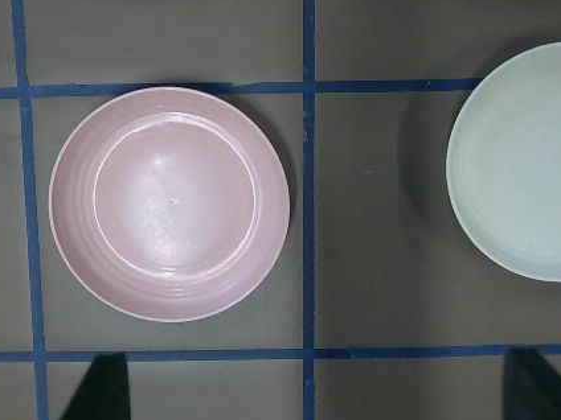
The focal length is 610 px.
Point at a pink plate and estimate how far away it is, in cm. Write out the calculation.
Location: (168, 204)
Edges: (49, 205), (290, 205)
Apparent size = 290 - 49 = 241 px
True size ≈ 20.8 cm
Depth = focal length · true size / apparent size = 610 · 20.8 / 241 = 52.6 cm
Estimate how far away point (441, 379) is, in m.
0.560
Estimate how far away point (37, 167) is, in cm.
53.8
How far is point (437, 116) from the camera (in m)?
0.528
